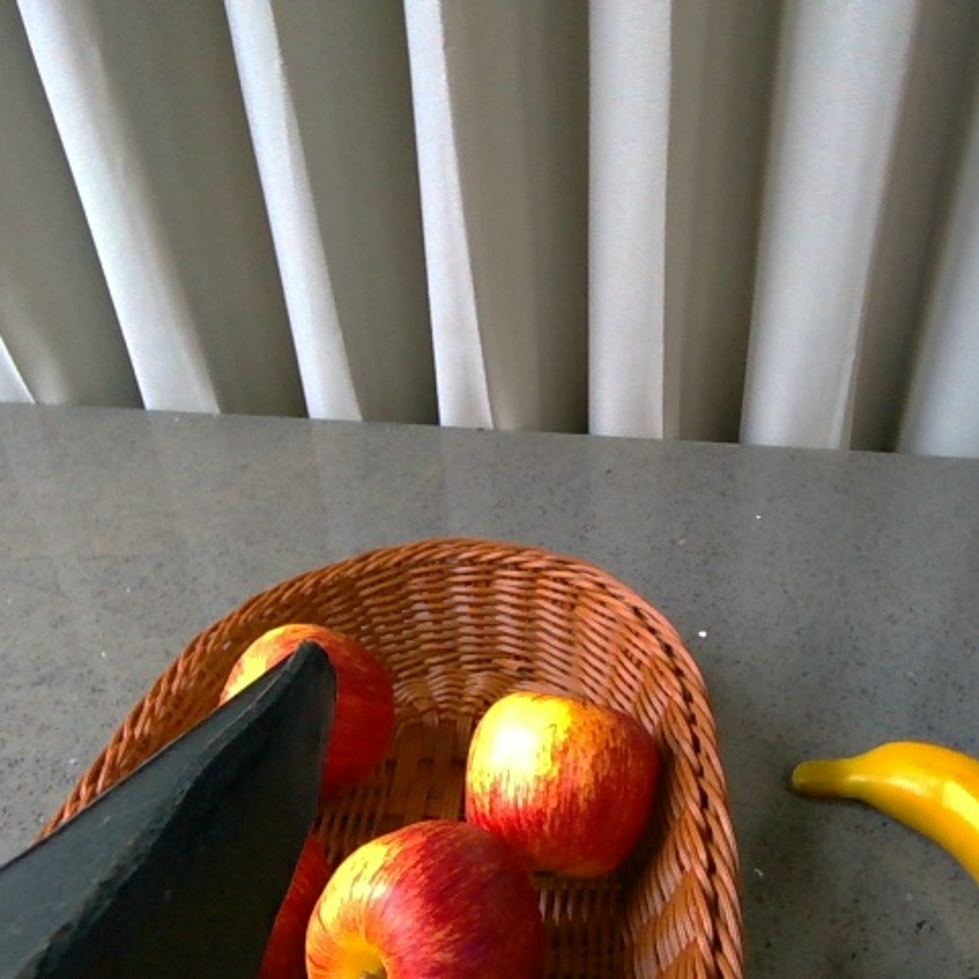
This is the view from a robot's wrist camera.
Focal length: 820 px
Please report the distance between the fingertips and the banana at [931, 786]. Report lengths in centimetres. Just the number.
30.8
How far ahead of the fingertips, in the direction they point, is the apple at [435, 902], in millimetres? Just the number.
70
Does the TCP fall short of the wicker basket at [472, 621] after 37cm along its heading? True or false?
false
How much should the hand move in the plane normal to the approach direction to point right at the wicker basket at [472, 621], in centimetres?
6.6 to the left; 20.0 down
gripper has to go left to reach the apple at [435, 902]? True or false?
true
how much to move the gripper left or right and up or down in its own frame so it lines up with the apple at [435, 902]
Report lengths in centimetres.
5.2 to the left; 15.1 down
